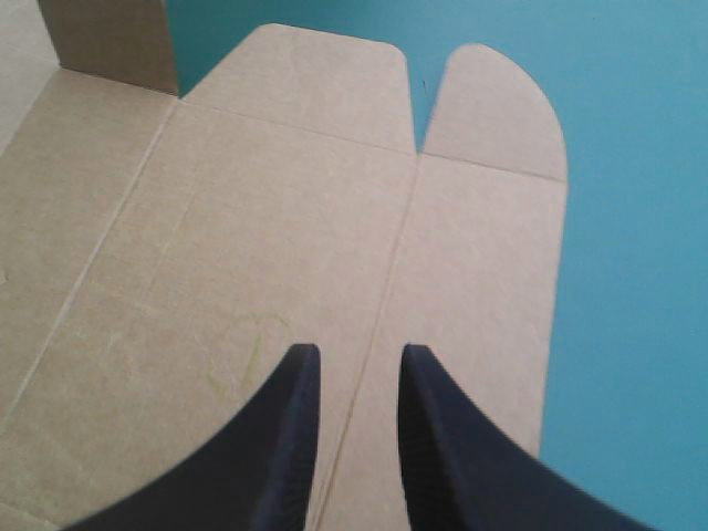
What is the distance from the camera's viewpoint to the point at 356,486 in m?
0.287

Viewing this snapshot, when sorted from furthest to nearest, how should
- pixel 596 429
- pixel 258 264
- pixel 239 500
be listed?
1. pixel 258 264
2. pixel 596 429
3. pixel 239 500

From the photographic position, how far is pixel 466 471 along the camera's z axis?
0.239 feet

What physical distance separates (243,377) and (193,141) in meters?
0.180

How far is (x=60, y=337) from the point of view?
0.331 metres

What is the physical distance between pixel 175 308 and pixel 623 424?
0.867 feet

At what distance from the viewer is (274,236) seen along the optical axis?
35.8 centimetres

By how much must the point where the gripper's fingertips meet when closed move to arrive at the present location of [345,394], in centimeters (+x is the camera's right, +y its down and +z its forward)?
(-0.5, 5.5, 18.7)

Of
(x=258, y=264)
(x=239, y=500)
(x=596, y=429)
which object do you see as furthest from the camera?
(x=258, y=264)

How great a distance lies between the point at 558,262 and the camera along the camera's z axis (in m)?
0.342

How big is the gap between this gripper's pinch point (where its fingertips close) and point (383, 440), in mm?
192

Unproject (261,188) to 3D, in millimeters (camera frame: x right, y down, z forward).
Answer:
(-63, -35, 376)

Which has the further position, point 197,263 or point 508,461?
point 197,263

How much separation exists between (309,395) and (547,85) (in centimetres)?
37.3

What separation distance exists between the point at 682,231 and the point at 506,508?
0.346 meters

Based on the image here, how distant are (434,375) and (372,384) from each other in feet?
0.709

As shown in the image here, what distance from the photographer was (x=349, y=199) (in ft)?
1.214

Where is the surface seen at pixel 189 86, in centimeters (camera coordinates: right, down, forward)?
(-12.5, -11.7, 42.2)

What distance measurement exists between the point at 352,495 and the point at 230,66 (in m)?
0.319

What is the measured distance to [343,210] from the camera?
36.6cm

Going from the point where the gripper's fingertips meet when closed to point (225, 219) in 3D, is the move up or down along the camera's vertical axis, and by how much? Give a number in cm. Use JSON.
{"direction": "up", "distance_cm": 4.6}

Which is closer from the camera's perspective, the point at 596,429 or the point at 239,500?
the point at 239,500

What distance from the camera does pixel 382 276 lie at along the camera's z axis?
0.343 metres

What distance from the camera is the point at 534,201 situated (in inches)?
14.32

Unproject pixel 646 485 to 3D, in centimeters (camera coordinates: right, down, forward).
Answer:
(15.1, 12.6, 28.3)

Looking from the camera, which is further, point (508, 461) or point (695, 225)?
point (695, 225)

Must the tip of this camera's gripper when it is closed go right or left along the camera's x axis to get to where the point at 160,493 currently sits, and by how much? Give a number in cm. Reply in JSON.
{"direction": "left", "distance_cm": 2.4}
